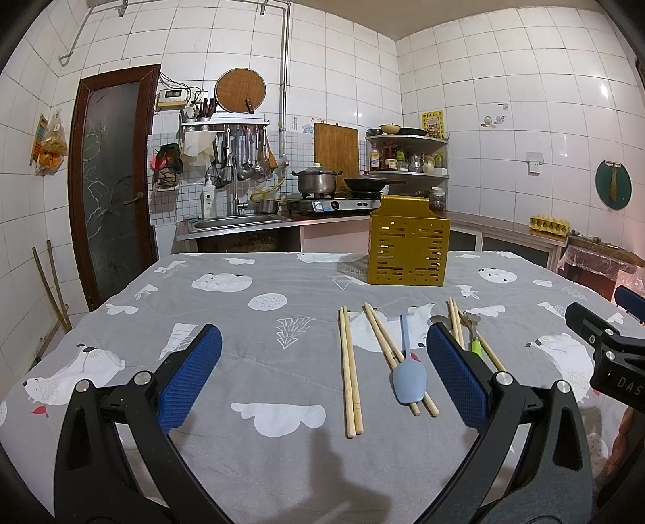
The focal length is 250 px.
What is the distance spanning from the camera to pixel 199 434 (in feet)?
0.472

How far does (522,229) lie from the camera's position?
115.2 cm

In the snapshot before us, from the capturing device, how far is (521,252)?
1.091 meters

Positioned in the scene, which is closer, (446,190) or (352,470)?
(352,470)

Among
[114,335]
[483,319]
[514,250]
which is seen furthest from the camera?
[514,250]

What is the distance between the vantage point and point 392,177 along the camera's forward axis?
2.118 metres

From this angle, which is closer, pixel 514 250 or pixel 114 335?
pixel 114 335

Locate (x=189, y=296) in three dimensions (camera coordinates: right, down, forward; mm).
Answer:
(-230, 67, 383)

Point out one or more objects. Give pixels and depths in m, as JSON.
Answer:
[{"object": "pale blue spoon", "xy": [408, 373], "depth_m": 0.211}, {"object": "green-handled fork", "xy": [475, 339], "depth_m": 0.259}, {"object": "table", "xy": [250, 355], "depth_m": 0.255}, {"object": "yellow slotted utensil holder", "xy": [407, 246], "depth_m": 0.439}]

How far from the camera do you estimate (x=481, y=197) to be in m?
1.726

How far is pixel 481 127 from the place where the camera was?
1.558 m

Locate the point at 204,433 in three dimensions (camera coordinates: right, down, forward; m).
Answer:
(-0.095, 0.142, 0.146)

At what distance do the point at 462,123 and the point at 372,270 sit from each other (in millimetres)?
2061

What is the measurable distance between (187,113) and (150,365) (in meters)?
1.587

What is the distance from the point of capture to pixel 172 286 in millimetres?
412

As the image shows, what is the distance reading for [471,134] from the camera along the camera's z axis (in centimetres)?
165.3

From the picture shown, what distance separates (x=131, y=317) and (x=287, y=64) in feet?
6.502

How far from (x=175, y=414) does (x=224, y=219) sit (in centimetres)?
146.9
